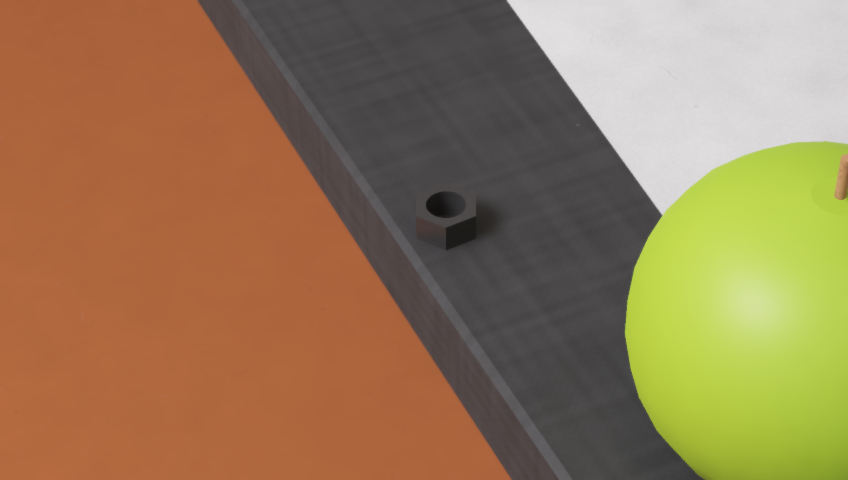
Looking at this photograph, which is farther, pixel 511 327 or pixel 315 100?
pixel 315 100

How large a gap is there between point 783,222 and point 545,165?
14.0 centimetres

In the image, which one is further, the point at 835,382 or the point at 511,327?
the point at 511,327

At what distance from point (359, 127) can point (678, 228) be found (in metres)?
0.154

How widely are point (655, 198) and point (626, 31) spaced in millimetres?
78

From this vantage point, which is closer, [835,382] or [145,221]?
[835,382]

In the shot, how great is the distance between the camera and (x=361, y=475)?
152.8cm

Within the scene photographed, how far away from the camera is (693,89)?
516 millimetres

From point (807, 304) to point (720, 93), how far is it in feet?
0.573

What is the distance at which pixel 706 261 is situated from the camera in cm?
36.3

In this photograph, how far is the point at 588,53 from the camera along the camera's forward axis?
531 mm

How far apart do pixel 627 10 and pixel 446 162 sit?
92 mm

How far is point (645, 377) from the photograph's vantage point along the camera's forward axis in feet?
1.244

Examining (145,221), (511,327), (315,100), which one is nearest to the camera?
(511,327)

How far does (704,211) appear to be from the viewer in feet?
1.220

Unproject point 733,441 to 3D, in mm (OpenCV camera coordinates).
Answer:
(64, 42, 362)

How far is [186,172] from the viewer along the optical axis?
1.837 metres

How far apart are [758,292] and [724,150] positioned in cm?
14.7

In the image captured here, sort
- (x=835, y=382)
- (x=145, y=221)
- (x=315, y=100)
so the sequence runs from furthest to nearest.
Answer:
1. (x=145, y=221)
2. (x=315, y=100)
3. (x=835, y=382)

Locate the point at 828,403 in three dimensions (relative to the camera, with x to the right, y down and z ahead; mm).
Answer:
(81, 33, 350)

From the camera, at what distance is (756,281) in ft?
1.163

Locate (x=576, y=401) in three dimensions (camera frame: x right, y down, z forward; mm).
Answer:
(37, 39, 427)

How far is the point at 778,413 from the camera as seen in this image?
0.353m
